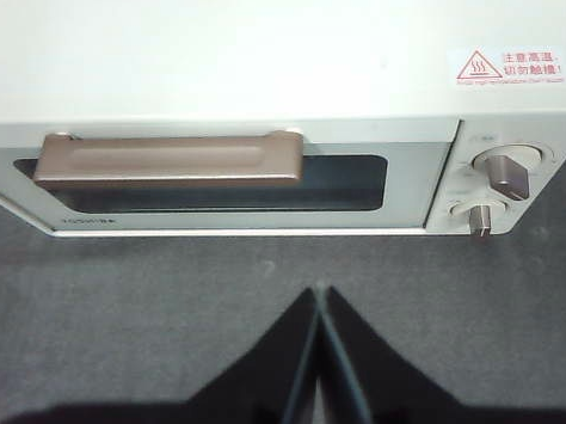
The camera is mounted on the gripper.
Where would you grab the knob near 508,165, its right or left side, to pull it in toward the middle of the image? left
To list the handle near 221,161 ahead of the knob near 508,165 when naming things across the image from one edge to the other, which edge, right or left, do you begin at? left
